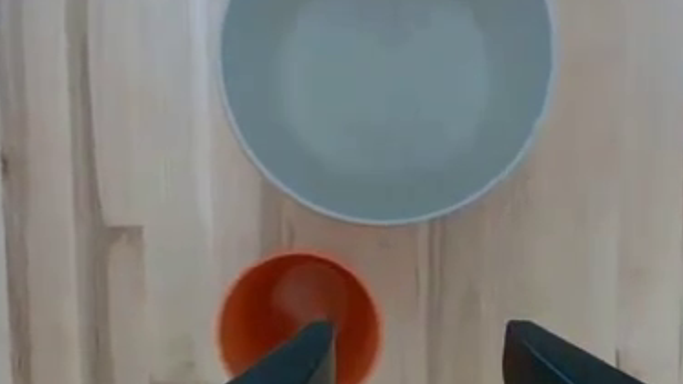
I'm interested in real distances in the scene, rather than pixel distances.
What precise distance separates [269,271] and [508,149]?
5.45 inches

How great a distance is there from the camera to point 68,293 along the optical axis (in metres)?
0.377

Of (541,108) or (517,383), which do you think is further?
(541,108)

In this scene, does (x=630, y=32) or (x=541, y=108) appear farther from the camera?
(x=630, y=32)

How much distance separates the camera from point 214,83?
0.383 m

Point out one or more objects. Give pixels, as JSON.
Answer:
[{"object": "small red bowl", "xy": [298, 315]}]

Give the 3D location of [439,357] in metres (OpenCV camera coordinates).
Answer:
(0.064, 0.108, 0.376)

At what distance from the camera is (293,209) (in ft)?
1.246

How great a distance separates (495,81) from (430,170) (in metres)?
0.062

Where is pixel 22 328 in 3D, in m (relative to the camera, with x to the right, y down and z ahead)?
(-0.203, 0.087, 0.376)

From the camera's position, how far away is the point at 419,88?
14.12 inches

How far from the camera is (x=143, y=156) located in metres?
0.381

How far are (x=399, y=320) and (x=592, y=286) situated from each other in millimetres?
130

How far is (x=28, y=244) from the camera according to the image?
0.378 m

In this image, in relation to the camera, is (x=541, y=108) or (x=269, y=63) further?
(x=269, y=63)

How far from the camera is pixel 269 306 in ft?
1.121

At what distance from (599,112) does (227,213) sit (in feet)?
0.817

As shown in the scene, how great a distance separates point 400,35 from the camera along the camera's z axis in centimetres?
36.3
